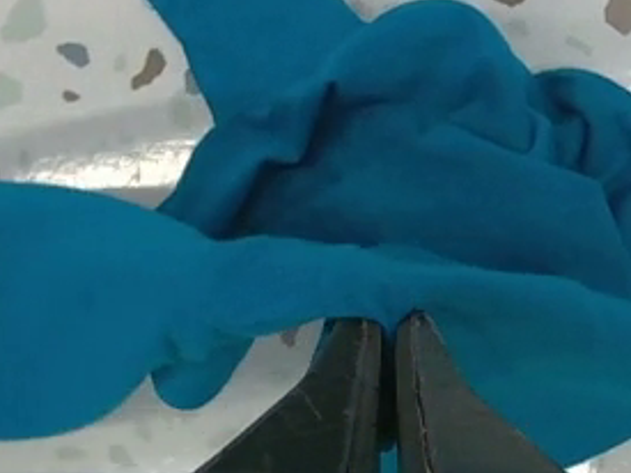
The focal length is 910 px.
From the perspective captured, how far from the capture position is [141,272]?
0.335 m

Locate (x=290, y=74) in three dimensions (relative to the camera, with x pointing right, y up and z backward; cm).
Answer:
(-0.9, 6.2, -35.0)

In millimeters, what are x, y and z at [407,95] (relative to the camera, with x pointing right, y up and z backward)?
(33, 50, -316)

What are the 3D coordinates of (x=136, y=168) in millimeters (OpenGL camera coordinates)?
(-73, 28, -382)

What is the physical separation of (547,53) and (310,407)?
264mm

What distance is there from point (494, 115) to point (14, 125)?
21.0cm

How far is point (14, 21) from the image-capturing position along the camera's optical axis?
39.5cm

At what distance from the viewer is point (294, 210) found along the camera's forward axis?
33.8cm

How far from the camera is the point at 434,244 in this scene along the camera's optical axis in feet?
1.035

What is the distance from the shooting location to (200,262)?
32.3cm

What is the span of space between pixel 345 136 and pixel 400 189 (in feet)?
0.093

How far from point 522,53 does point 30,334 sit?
0.712 ft

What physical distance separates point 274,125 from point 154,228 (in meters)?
0.058

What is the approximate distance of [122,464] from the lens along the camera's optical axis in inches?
15.27

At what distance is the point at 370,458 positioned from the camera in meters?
0.086

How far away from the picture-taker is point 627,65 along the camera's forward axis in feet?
1.067

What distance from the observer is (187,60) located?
37.4 cm

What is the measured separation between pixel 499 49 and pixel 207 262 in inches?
4.95
